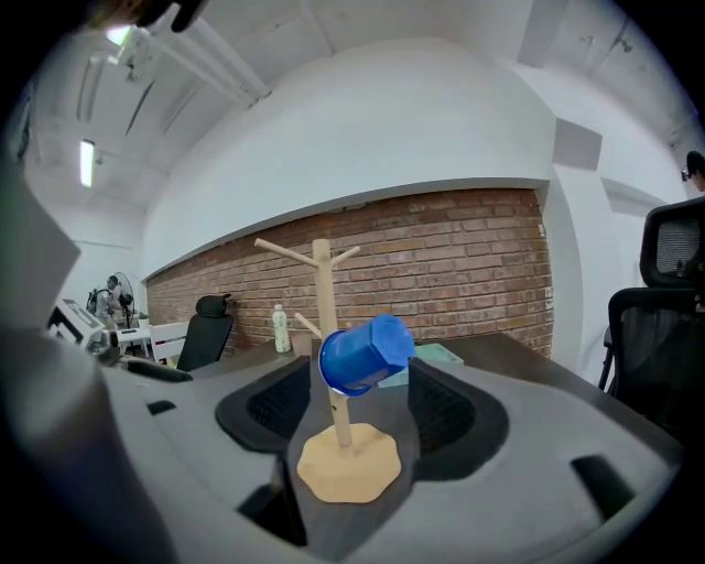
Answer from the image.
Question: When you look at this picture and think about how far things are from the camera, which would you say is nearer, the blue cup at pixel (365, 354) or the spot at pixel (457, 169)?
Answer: blue cup at pixel (365, 354)

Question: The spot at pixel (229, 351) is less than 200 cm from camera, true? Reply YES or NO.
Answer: YES

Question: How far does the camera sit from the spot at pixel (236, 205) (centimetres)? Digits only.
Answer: 90.7

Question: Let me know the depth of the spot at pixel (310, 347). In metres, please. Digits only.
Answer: 0.603

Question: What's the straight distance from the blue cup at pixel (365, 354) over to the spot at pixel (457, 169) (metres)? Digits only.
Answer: 0.789

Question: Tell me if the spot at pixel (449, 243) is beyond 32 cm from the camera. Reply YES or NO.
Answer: YES

